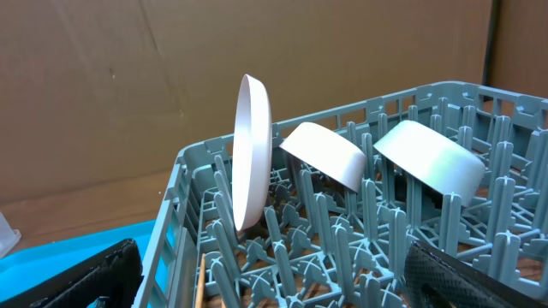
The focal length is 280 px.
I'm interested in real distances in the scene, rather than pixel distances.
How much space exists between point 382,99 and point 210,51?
1.095ft

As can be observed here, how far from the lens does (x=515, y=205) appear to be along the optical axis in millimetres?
309

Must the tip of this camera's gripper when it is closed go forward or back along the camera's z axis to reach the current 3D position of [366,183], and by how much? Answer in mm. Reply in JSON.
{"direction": "forward", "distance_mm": 185}

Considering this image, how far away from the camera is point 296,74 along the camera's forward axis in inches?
22.46

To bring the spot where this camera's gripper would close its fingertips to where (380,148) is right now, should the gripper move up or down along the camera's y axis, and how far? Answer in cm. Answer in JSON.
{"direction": "up", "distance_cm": 4.0}

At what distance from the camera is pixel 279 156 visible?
1.641 feet

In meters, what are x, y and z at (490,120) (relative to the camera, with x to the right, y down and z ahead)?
(0.332, -0.050, 0.417)

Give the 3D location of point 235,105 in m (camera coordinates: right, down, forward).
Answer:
(-0.077, -0.100, 0.590)

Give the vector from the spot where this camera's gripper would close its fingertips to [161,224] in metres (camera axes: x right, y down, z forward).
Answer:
(-0.108, 0.035, 0.177)

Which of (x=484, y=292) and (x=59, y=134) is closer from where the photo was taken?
(x=484, y=292)

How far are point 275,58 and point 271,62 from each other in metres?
0.011

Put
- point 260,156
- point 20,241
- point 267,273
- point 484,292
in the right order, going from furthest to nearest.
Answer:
point 20,241 > point 267,273 > point 260,156 > point 484,292

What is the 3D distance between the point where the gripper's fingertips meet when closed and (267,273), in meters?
0.227

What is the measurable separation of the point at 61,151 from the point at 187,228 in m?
0.443

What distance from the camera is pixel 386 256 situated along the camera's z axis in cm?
29.9

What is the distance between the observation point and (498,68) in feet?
1.836

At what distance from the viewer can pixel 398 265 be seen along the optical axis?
0.262 m

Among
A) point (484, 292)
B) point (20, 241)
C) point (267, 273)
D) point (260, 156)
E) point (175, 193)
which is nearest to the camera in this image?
point (484, 292)

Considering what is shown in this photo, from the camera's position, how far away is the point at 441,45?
0.563m

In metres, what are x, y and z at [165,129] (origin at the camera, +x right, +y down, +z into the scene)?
(-0.229, -0.051, 0.601)

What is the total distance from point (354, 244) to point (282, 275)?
0.113 meters

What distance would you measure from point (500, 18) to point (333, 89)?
13.46 inches

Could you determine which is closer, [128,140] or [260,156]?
[260,156]

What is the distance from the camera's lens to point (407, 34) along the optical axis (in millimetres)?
550

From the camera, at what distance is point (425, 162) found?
0.270 m

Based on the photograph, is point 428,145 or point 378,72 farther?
point 378,72

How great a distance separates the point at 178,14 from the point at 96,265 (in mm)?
536
